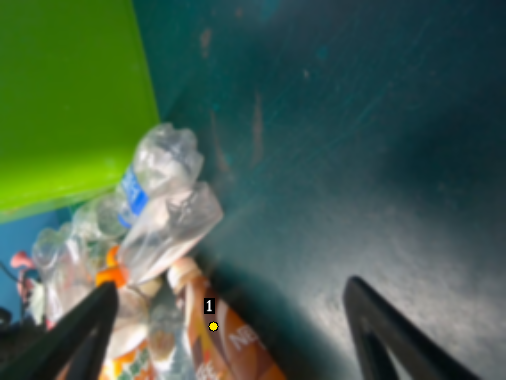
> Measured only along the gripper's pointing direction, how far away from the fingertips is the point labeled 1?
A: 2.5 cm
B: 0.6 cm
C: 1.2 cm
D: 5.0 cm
D
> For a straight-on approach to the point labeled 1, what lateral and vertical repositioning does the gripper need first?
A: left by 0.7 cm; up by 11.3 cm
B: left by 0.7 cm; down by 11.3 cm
B
